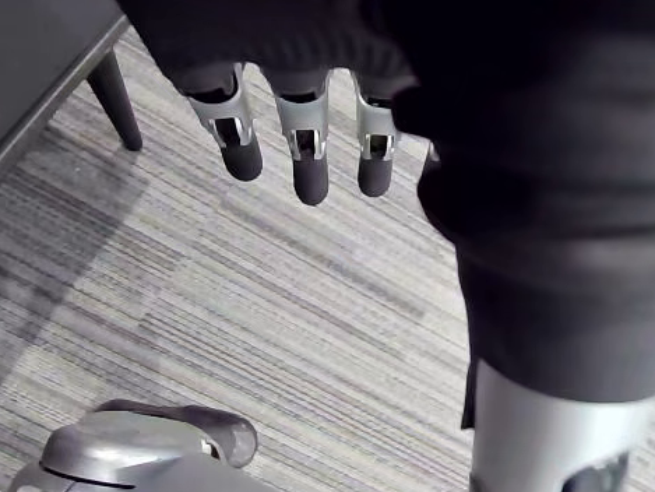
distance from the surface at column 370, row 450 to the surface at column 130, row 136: 53.0 cm
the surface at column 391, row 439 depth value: 58.0 cm
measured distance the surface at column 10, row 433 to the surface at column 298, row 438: 33.9 cm
